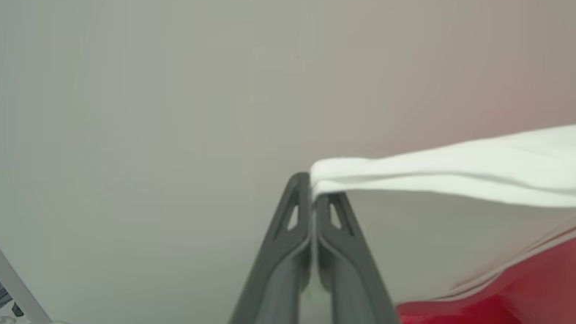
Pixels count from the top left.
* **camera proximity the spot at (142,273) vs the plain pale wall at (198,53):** the plain pale wall at (198,53)
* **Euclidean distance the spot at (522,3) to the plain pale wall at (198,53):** 0.318m
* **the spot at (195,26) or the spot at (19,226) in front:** the spot at (195,26)
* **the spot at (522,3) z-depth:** 0.334m
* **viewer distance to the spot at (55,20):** 0.317m
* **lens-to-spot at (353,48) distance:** 0.345m
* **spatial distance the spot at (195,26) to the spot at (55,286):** 0.380m
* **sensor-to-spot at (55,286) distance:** 0.461m
